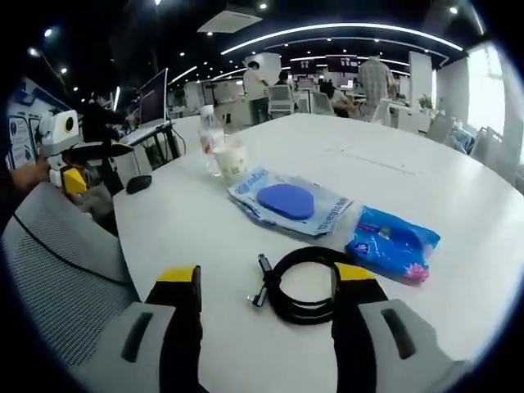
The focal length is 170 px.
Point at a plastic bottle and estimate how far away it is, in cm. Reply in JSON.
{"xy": [210, 131], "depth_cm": 36.6}
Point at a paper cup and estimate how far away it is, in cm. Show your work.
Position in the image: (230, 155)
Edge pixels: (218, 167), (247, 154)
Span in pixels = √((247 − 218)² + (167 − 154)²) = 32 px
Actual span ≈ 6.6 cm
Distance = focal length × actual span / span in pixels = 170 × 6.6 / 32 = 35.1 cm
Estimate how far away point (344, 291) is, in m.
0.07
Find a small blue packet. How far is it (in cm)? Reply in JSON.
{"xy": [397, 246], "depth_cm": 16.9}
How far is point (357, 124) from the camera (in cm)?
77.0
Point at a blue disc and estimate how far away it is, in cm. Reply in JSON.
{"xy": [290, 201], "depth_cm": 29.6}
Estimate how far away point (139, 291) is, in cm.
17.2
